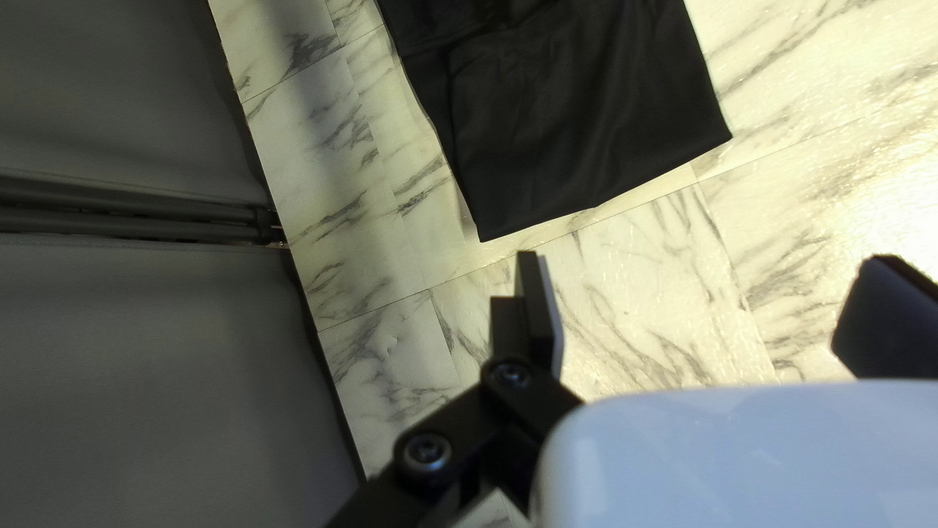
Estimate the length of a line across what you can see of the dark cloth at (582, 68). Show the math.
Real size ≈ 27.8 cm
Endpoints: (432, 122), (693, 29)
Apparent size = sqrt((693 - 432)^2 + (122 - 29)^2) = 277 px
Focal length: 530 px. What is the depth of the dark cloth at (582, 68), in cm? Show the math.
Distance = focal length * real size / apparent size = 530 * 27.8 / 277 = 53.2 cm
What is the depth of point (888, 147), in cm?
47.2
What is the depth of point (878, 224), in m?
0.476
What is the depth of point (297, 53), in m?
0.651
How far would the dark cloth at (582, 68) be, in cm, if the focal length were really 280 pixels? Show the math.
Distance = focal length * real size / apparent size = 280 * 27.8 / 277 = 28.1 cm
